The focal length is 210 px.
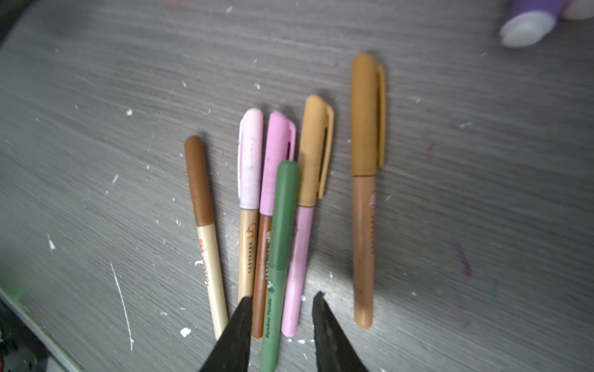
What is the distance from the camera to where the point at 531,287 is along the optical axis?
9.8 cm

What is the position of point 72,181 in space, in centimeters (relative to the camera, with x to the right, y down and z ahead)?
(-21.4, -0.6, 20.9)

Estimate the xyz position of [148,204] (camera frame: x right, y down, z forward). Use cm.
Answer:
(-11.5, 1.3, 17.6)

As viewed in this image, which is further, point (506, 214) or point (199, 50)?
point (199, 50)

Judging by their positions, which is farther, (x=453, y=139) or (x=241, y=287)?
(x=241, y=287)

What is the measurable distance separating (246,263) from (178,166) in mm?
89

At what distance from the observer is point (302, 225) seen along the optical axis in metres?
0.121

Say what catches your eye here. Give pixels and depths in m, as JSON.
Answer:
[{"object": "green pen", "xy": [282, 225], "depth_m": 0.116}]

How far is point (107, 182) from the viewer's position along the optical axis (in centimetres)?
19.2

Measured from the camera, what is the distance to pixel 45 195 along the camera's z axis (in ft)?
0.748

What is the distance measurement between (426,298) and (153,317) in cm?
21.0

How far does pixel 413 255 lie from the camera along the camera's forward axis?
4.47 inches

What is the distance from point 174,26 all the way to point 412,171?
18.8 centimetres

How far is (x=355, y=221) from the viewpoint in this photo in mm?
113

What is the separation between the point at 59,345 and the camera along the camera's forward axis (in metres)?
0.237

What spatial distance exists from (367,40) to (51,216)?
0.337 m

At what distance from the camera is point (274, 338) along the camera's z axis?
0.437 feet
